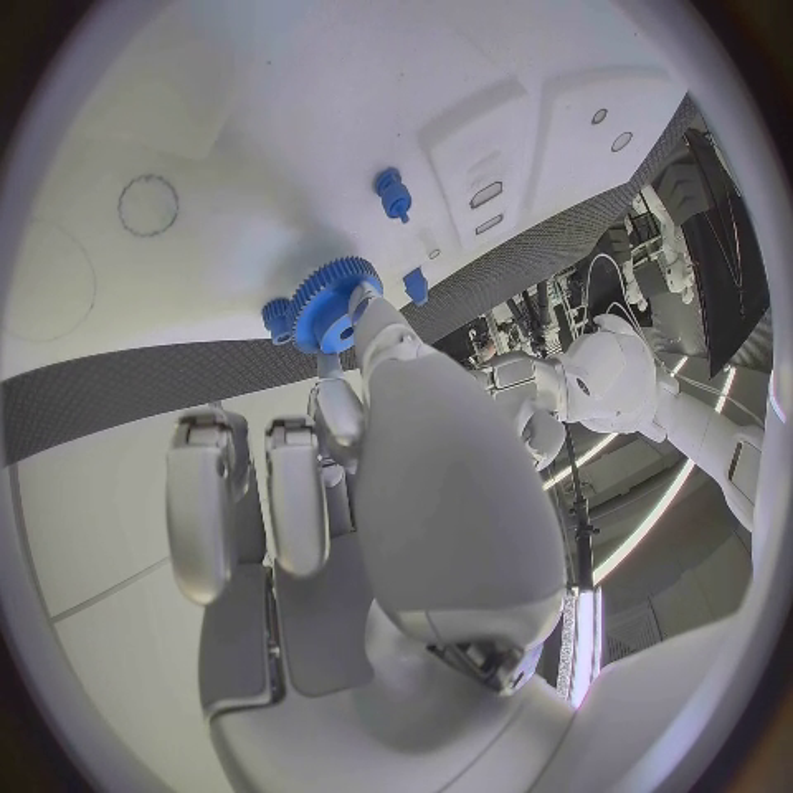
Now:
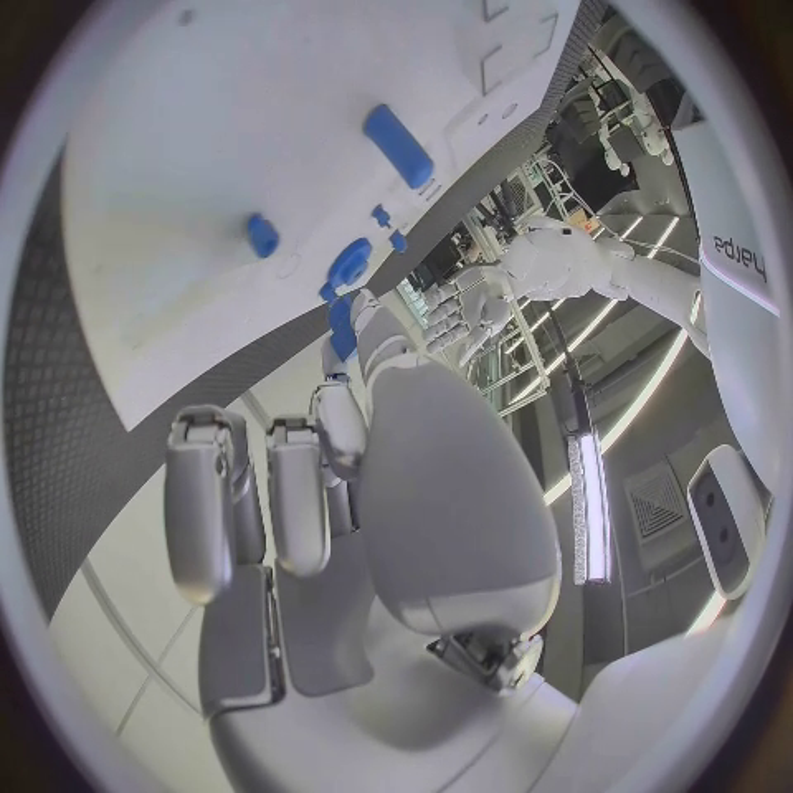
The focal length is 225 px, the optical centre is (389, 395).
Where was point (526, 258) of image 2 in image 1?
[609, 370]
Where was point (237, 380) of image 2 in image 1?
[131, 394]
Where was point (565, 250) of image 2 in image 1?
[648, 372]
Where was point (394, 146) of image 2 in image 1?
moved
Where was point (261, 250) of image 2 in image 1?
moved
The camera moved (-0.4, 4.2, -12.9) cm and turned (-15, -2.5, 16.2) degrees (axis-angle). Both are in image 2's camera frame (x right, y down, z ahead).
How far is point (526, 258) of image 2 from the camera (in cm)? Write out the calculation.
In image 1: (609, 370)
Lens distortion: too large to triangulate
Estimated depth ≈ 24.0 cm
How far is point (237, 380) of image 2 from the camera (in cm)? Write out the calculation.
In image 1: (131, 394)
Lens distortion: too large to triangulate
Estimated depth ≈ 25.1 cm
